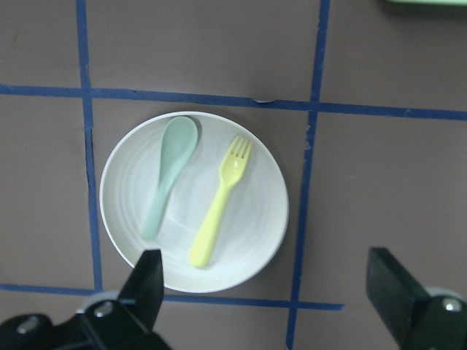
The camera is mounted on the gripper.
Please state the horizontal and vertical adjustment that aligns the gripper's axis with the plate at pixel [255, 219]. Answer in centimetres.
Move the gripper 0.1 cm to the right and 6.2 cm down.
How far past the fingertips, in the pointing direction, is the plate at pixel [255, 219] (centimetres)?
23.0 cm more.
